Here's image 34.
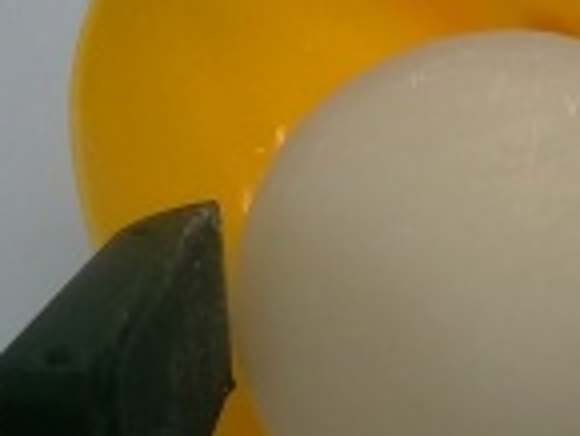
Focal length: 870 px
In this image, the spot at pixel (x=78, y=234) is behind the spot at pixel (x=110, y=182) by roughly 55 mm.
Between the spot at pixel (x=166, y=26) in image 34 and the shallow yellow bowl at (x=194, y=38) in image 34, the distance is 4 mm.
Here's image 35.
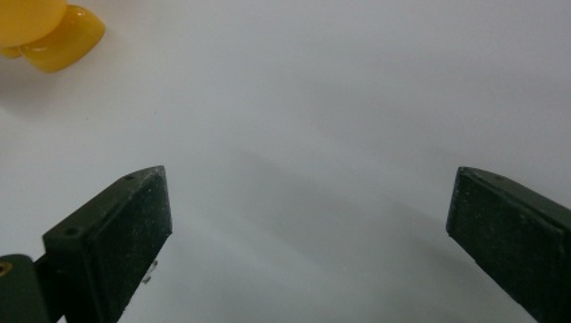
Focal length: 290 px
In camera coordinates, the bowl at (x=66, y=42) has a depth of 176 mm.
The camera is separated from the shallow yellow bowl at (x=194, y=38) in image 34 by 134 mm.
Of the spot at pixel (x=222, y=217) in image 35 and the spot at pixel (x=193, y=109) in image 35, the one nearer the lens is the spot at pixel (x=222, y=217) in image 35.
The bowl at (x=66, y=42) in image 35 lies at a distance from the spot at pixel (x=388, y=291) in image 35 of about 219 mm.
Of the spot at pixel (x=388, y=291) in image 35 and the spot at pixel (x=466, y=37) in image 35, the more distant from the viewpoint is the spot at pixel (x=466, y=37) in image 35.
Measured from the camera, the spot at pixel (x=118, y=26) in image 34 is 129 mm away.
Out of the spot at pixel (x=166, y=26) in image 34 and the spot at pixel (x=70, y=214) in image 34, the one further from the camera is the spot at pixel (x=70, y=214) in image 34.
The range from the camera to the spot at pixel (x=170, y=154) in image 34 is 132 mm.
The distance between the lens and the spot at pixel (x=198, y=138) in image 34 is 135 mm.
